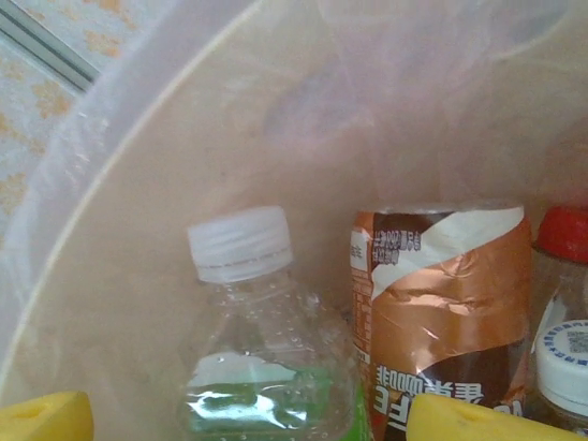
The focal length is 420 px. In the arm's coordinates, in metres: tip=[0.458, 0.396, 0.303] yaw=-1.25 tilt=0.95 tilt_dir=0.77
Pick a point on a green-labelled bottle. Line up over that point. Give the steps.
Green-labelled bottle: pixel (272, 376)
Spot straight below the gripper: (305, 412)
Gap right in the picture ≈ -0.009 m
Gap up in the picture ≈ 0.009 m
Picture right, in the arm's axes = (cos(yaw), sin(yaw)) = (cos(-1.25), sin(-1.25)) = (0.315, -0.949)
Picture up, in the arm's axes = (-sin(yaw), cos(yaw)) = (0.949, 0.315)
Move = gap right × picture right + gap up × picture up = -0.009 × (0.315, -0.949) + 0.009 × (0.949, 0.315) = (0.006, 0.011) m
Target = tip + move = (0.458, 0.396) + (0.006, 0.011) = (0.464, 0.407) m
Length of the move = √(0.006² + 0.011²) = 0.013 m
Lined up before moving (within 0.02 m)? 0.013 < 0.02, so yes
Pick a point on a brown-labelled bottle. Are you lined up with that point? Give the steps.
Brown-labelled bottle: pixel (449, 311)
Spot straight below the gripper: (305, 412)
Gap right in the picture ≈ 0.039 m
Gap up in the picture ≈ 0.028 m
Picture right, in the arm's axes = (cos(yaw), sin(yaw)) = (cos(-1.25), sin(-1.25)) = (0.315, -0.949)
Picture up, in the arm's axes = (-sin(yaw), cos(yaw)) = (0.949, 0.315)
Move = gap right × picture right + gap up × picture up = 0.039 × (0.315, -0.949) + 0.028 × (0.949, 0.315) = (0.039, -0.028) m
Target = tip + move = (0.458, 0.396) + (0.039, -0.028) = (0.497, 0.368) m
Length of the move = √(0.039² + (-0.028)²) = 0.048 m
Lined up (within 0.02 m)? 0.048 ≥ 0.02, so no
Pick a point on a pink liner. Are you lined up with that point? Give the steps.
Pink liner: pixel (171, 161)
Spot straight below the gripper: (305, 412)
Gap right in the picture ≈ -0.020 m
Gap up in the picture ≈ 0.066 m
Picture right, in the arm's axes = (cos(yaw), sin(yaw)) = (cos(-1.25), sin(-1.25)) = (0.315, -0.949)
Picture up, in the arm's axes = (-sin(yaw), cos(yaw)) = (0.949, 0.315)
Move = gap right × picture right + gap up × picture up = -0.020 × (0.315, -0.949) + 0.066 × (0.949, 0.315) = (0.056, 0.040) m
Target = tip + move = (0.458, 0.396) + (0.056, 0.040) = (0.514, 0.436) m
Length of the move = √(0.056² + 0.040²) = 0.069 m
Lined up (within 0.02 m)? 0.069 ≥ 0.02, so no
